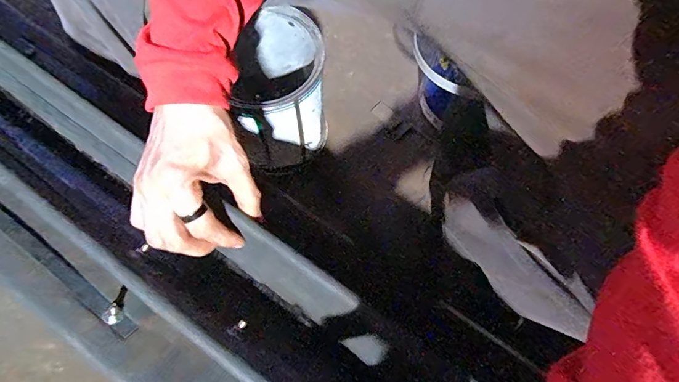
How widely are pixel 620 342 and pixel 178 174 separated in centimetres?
26.2

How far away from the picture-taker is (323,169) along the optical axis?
687 mm

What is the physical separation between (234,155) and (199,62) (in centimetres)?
7.0

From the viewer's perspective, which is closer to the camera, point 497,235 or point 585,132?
point 585,132

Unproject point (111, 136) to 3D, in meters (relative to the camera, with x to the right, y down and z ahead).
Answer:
(-0.199, -0.048, 0.355)

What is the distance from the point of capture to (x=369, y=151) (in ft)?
2.285

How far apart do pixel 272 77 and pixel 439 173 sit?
32.0 centimetres

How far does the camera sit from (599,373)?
6.82 inches

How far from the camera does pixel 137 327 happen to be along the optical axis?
0.347m

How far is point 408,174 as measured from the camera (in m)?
0.683

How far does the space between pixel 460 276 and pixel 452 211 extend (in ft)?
0.394

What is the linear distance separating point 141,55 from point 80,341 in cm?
23.1

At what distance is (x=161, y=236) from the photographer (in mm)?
298

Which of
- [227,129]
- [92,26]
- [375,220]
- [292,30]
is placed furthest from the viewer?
[375,220]

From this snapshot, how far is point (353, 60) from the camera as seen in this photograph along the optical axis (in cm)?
74.4

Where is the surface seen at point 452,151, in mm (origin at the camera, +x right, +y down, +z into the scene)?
(188, -66, 675)

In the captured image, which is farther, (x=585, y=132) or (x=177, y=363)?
(x=177, y=363)

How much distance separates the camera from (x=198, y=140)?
286 millimetres

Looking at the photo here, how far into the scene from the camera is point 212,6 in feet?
0.955

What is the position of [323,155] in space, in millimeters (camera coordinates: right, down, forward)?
(-28, -60, 689)

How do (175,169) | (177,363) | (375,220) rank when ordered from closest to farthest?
(175,169) → (177,363) → (375,220)

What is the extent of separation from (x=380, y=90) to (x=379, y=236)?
0.838 feet

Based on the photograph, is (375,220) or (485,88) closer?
(485,88)
